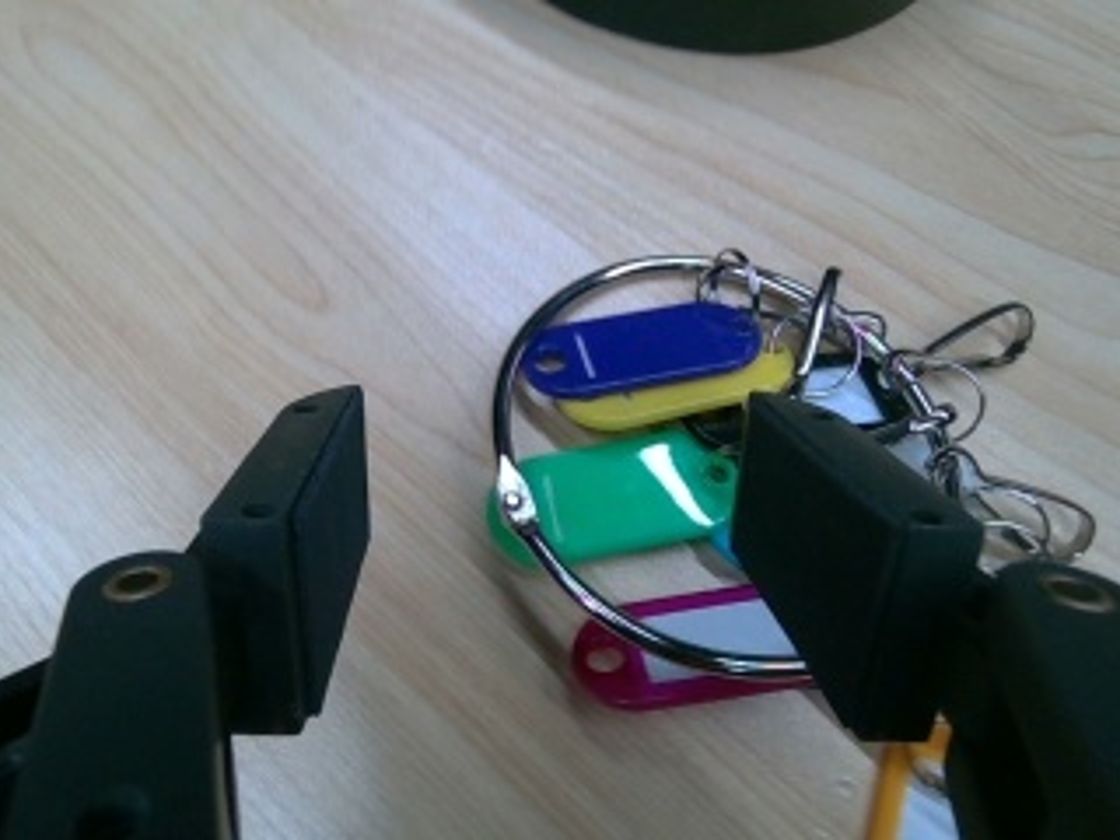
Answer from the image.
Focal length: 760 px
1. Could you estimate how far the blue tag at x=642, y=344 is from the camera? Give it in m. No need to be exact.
0.15 metres
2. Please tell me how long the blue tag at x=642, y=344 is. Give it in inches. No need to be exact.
2 inches
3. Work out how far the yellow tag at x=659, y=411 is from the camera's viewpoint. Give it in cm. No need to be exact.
14 centimetres
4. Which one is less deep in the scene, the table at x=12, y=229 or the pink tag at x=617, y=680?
the pink tag
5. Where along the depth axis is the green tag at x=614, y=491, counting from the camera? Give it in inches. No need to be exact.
6 inches
